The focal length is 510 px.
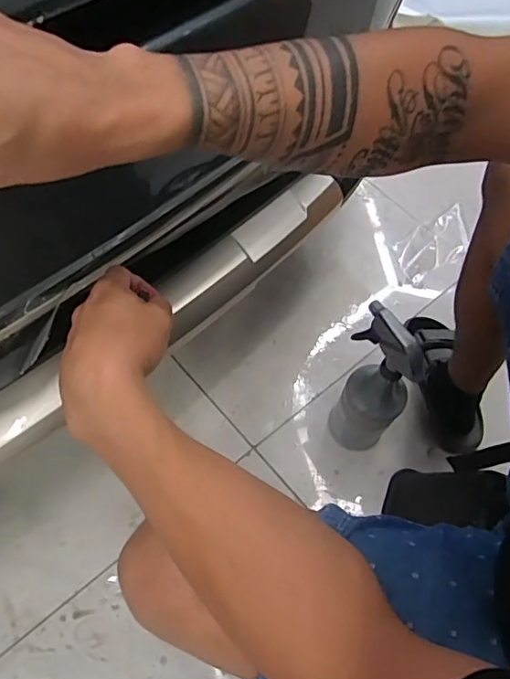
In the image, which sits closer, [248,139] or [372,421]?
[248,139]

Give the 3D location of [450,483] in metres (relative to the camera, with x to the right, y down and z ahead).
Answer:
(0.267, 0.199, 0.693)

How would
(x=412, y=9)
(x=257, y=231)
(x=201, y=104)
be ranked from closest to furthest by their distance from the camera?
(x=201, y=104), (x=257, y=231), (x=412, y=9)

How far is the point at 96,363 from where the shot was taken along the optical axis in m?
0.278

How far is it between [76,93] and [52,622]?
2.430 feet

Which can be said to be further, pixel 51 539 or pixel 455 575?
pixel 51 539

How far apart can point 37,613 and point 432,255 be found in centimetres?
98.7

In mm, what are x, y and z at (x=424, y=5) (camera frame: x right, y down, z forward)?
(480, -942, 1523)

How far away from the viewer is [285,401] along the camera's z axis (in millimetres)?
929

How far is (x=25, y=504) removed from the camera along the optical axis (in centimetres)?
76.6

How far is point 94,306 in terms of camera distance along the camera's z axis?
12.61 inches

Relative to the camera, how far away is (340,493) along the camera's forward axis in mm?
840

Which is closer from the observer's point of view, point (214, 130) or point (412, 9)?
point (214, 130)

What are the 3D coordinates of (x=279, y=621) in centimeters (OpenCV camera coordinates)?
(1.2, 14.4, 25.2)

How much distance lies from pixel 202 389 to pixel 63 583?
37.2 centimetres

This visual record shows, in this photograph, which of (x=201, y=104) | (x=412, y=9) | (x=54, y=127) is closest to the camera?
(x=54, y=127)

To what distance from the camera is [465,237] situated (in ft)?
3.643

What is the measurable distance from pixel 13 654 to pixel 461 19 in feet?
5.883

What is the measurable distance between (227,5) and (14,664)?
0.823 meters

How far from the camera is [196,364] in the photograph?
929 mm

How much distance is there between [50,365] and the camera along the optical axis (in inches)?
22.04

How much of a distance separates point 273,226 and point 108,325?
0.416m

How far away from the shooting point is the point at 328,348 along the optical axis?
99.3 centimetres
